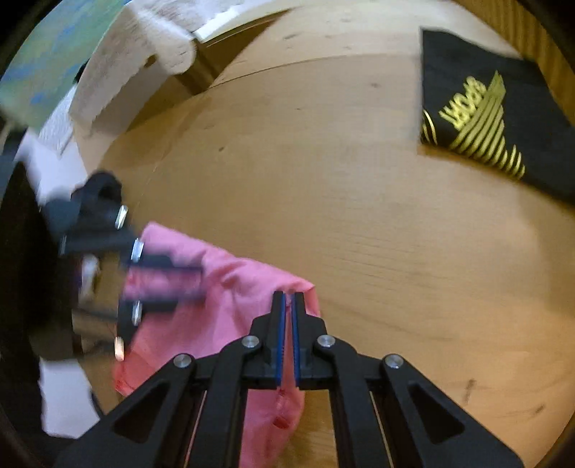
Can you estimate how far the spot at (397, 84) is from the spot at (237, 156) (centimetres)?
20.3 centimetres
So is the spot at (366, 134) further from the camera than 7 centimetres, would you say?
yes
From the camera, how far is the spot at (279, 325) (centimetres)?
8.8 centimetres
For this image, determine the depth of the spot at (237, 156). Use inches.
9.1 inches
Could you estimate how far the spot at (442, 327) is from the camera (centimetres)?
10.6 centimetres
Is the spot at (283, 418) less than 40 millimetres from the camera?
no
